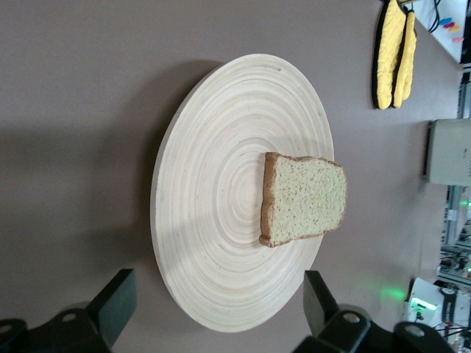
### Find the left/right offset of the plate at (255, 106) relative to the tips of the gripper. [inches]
Around 1.2 in right.

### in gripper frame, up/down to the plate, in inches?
Moving 5.1 in up aligns it.

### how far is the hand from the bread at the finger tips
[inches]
Estimated at 9.6 in.

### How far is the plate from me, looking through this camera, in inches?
About 12.6 in.

